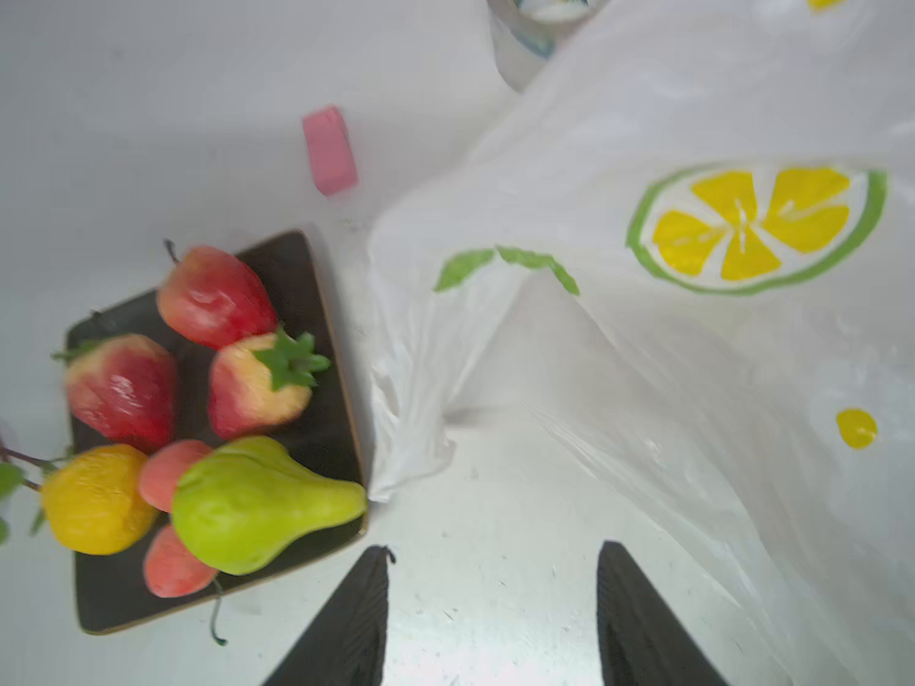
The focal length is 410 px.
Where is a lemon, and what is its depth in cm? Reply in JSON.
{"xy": [100, 516], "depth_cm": 23.9}
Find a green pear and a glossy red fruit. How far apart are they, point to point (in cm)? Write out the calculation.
Green pear: at (251, 501), depth ≈ 20.4 cm
Glossy red fruit: at (214, 303), depth ≈ 25.8 cm
Offset across the image ≈ 10.9 cm
Depth offset = 25.8 - 20.4 = 5.4 cm
Distance = sqrt(offset across the image^2 + depth offset^2) = sqrt(10.9^2 + 5.4^2) = 12.2 cm
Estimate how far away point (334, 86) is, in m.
0.343
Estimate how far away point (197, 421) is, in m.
0.280
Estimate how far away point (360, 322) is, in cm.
29.0
